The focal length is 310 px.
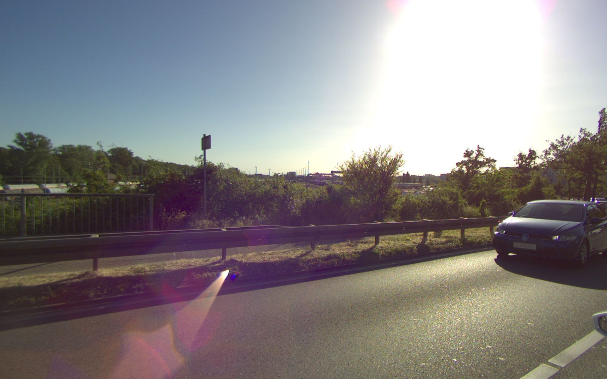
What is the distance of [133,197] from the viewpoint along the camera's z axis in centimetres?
824

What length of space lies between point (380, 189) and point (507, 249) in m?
5.50

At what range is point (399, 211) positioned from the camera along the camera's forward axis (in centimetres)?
1465

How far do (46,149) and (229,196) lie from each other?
682cm

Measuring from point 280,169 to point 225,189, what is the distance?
2.52 m

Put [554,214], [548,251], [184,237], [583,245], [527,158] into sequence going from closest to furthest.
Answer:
[184,237]
[583,245]
[554,214]
[548,251]
[527,158]

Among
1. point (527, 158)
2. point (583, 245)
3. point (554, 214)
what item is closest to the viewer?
point (583, 245)

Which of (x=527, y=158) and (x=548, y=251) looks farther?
(x=527, y=158)

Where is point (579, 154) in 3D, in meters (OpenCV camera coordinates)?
(22.09, -2.91, 25.10)

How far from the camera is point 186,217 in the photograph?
8.64 metres

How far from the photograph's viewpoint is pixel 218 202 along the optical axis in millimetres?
9453

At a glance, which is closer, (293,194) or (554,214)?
(554,214)

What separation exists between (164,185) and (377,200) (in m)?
7.90

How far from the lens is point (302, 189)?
1212 cm

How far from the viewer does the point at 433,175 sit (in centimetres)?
1912

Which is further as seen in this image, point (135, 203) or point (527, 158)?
point (527, 158)

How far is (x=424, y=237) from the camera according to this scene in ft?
28.5

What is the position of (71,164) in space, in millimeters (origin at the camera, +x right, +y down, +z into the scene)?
(-8317, -935, 11053)

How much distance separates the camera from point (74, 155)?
37.1 ft

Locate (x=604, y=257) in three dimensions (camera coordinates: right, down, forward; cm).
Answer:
(727, 153, 757)

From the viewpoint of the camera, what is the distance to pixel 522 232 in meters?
7.69

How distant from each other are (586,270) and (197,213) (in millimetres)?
8984

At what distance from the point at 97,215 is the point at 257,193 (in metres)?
4.74
